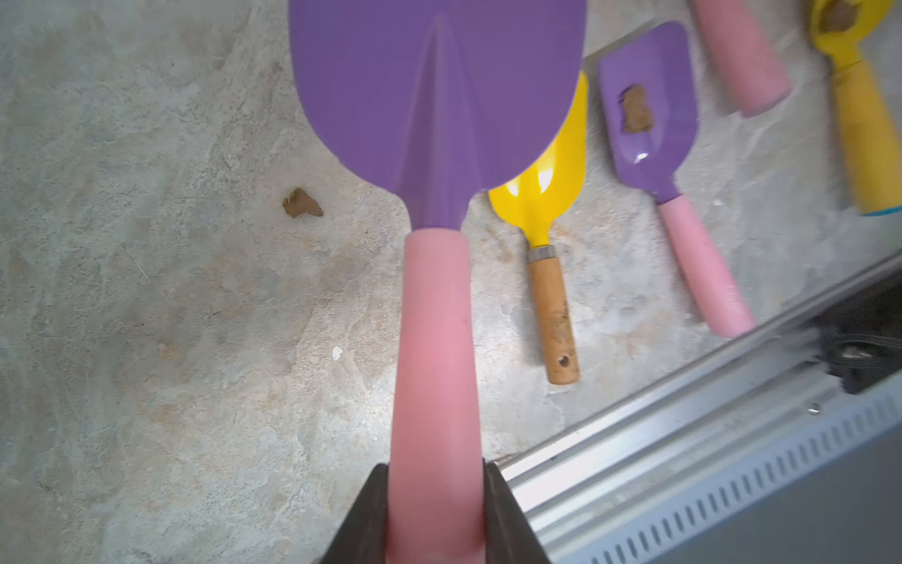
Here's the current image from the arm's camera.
If you cut the picture in two and binned the half with the purple trowel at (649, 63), which half, left or right, did you bin? Answer in JSON. -> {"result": "right"}
Which side of the photo, top or bottom, should a crop start from so that the pink handle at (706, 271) disappears before the purple trowel? Answer in JSON. -> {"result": "bottom"}
Turn the image a quarter turn anticlockwise: which of the pink handle or the purple trowel is then nearer the left-hand edge? Answer in JSON. -> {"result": "the purple trowel"}
